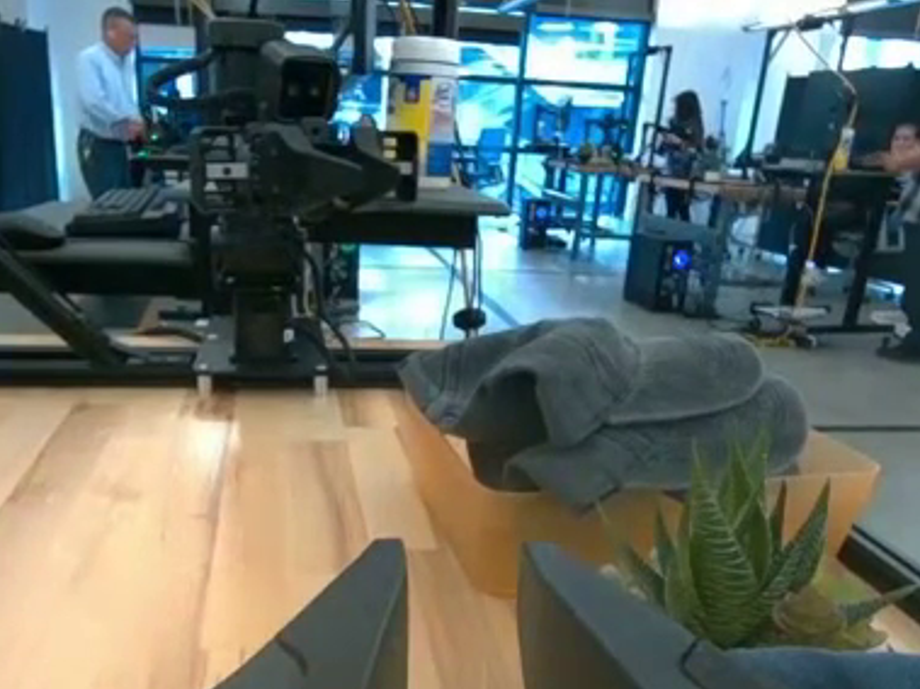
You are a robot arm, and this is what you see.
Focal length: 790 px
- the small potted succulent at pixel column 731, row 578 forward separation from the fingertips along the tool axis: 150 millimetres.
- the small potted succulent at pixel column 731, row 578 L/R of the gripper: Right.
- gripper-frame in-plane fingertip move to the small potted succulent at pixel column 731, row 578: Right: 109 millimetres and down: 90 millimetres.
